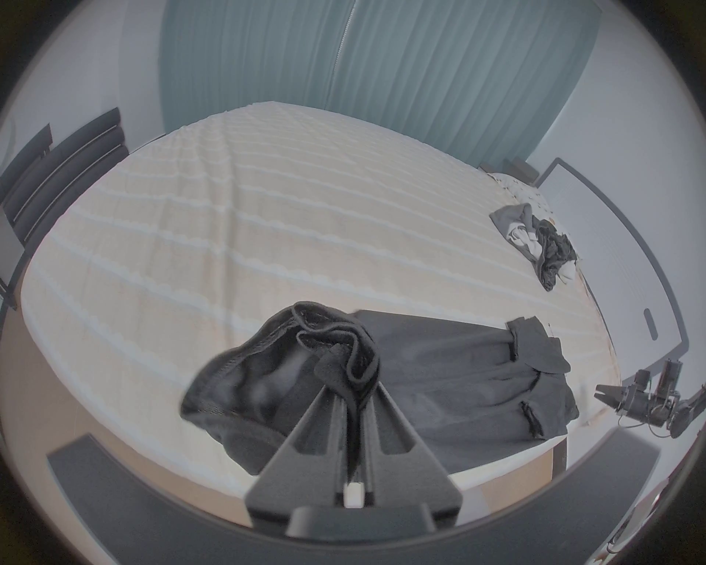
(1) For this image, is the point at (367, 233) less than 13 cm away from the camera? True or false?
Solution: false
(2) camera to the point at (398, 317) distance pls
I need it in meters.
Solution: ~0.222 m
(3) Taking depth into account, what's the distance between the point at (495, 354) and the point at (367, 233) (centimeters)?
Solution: ~27.3 cm
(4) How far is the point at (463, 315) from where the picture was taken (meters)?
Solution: ~0.263 m
